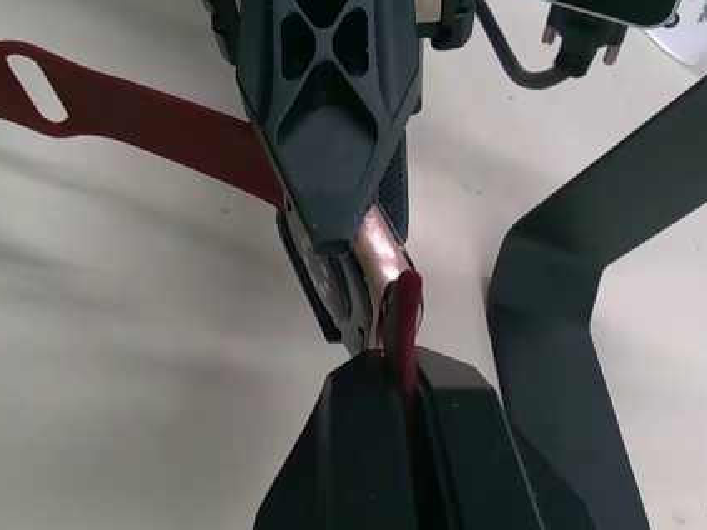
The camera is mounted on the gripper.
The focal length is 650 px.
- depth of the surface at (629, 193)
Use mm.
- 237 millimeters.
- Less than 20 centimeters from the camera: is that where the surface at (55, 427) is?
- Yes.
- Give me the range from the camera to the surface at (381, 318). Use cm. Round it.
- 9 centimeters.
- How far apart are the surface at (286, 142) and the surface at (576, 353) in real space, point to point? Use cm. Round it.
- 20 centimeters.
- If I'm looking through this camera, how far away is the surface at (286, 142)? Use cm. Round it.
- 10 centimeters.
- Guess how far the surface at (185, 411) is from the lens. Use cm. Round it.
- 16 centimeters.
